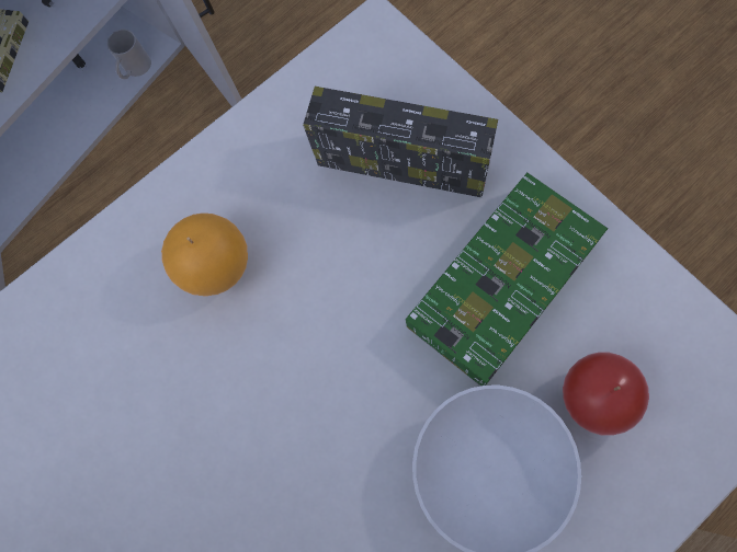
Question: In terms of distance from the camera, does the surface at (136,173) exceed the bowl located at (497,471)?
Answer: yes

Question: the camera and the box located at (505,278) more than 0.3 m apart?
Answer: yes

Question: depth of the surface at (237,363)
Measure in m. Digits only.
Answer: 0.627

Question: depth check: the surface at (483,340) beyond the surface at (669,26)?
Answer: no

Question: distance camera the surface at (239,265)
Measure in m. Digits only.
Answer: 0.608

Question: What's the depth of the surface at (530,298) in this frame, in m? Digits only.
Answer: 0.580

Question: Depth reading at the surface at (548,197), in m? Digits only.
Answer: 0.605

